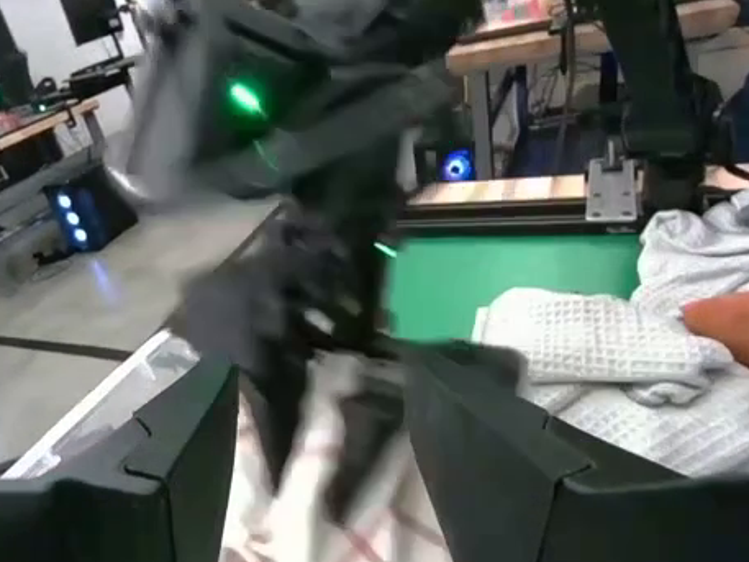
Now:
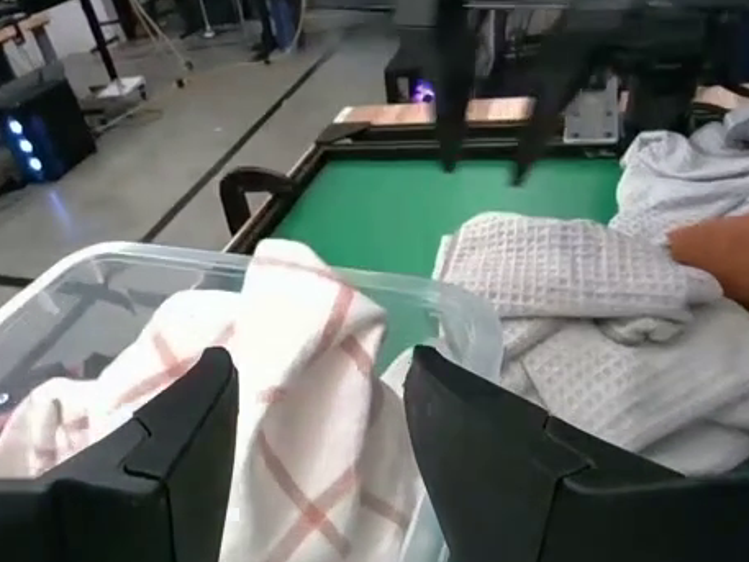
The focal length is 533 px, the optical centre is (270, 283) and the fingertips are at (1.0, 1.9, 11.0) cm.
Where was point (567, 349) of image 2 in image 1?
[596, 411]
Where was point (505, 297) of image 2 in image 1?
[537, 364]
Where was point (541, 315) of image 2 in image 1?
[570, 380]
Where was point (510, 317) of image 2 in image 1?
[542, 382]
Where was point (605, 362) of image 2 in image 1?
[631, 422]
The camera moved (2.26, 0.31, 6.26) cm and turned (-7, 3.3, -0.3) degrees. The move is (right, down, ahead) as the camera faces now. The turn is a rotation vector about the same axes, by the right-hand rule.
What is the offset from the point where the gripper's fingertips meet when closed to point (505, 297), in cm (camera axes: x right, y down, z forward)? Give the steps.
Match in image 1: (537, 364)
Lens distortion: small
Without the rotation = (537, 364) rotated by (7, -3.3, 0.3) degrees = (497, 298)
Parallax in x = 497 − 505 = -8 px, too small to triangulate
Depth by eye ≈ 33.7 cm
Right of the camera = (x − centre x) × depth / focal length = (505 − 270) × 33.7 / 533 = 14.9 cm
Down from the camera = (y − centre y) × depth / focal length = (297 − 283) × 33.7 / 533 = 0.9 cm
From the fingertips = (right, down, depth) − fingertips = (14.9, 0.9, 33.7) − (1.0, 1.9, 11.0) = (13.9, -1.0, 22.7) cm
Between the fingers? no
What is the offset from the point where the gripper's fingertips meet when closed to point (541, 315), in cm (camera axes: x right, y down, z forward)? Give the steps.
Match in image 1: (570, 380)
Lens distortion: small, but the parallax is too slight for a reliable depth
Depth by eye ≈ 32.7 cm
Right of the camera ≈ 16.8 cm
Down from the camera ≈ 2.0 cm
From the fingertips = (right, down, depth) − fingertips = (16.8, 2.0, 32.7) − (1.0, 1.9, 11.0) = (15.8, 0.1, 21.7) cm
Between the fingers? no
